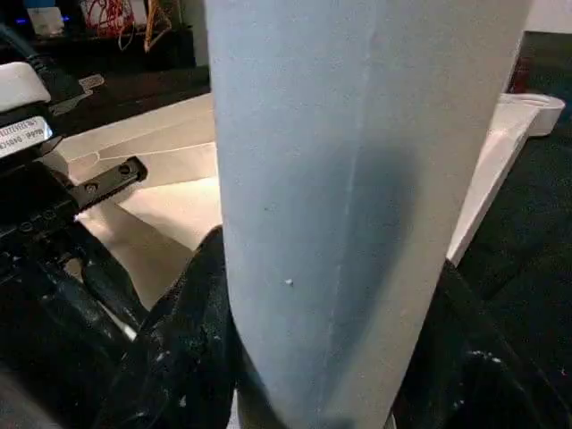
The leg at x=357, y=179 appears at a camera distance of 1.9 inches.
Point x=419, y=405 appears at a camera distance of 2.8 inches.
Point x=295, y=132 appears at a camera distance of 1.9 inches.
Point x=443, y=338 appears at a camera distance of 2.6 inches.
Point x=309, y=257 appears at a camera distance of 2.1 inches.
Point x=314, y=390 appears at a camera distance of 2.7 inches.
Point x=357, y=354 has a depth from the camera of 2.5 inches.
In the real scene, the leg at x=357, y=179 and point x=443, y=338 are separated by 1.5 inches, point to point.
